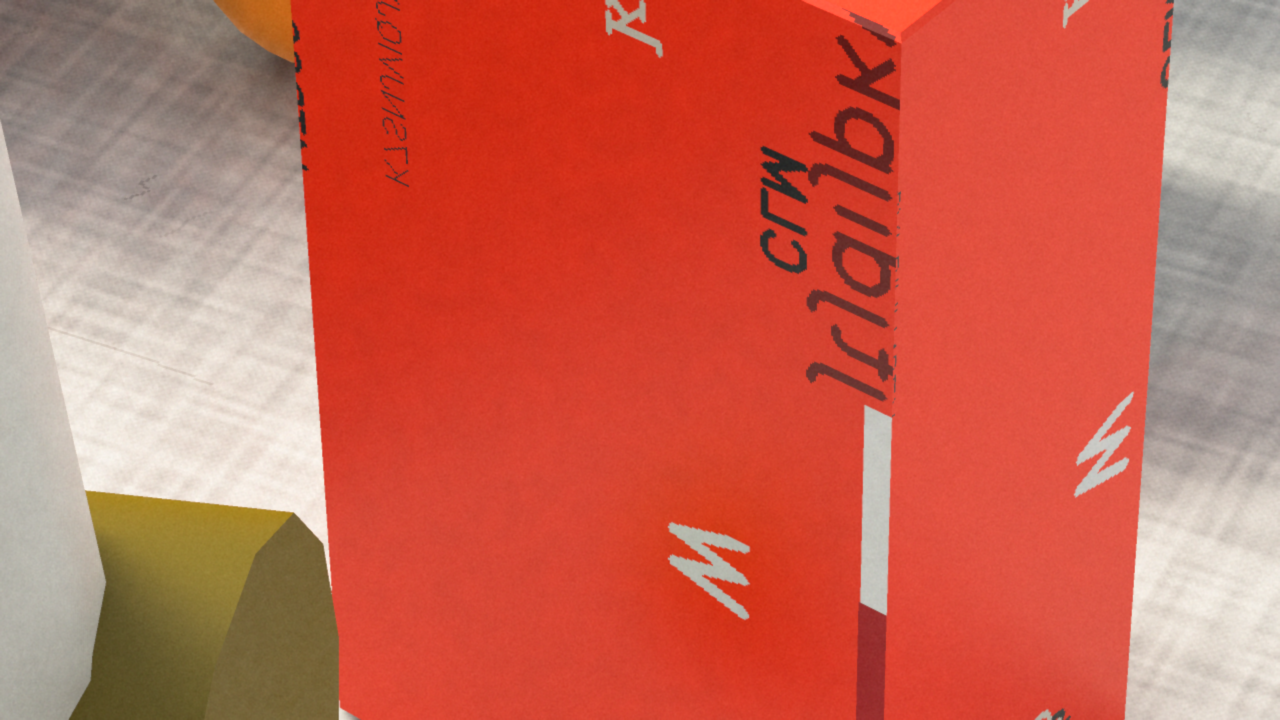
[INFO] camera-nearest of the point at (x=825, y=713) and the point at (x=1176, y=13): point at (x=825, y=713)
[INFO] camera-nearest of the point at (x=881, y=25) and the point at (x=59, y=329): point at (x=881, y=25)
[INFO] camera-nearest of the point at (x=412, y=566) and the point at (x=708, y=115): point at (x=708, y=115)
[INFO] Euclidean distance the point at (x=59, y=329) to the point at (x=708, y=115) (cm): 22.8
[INFO] the point at (x=964, y=646) camera distance (cm): 67.8
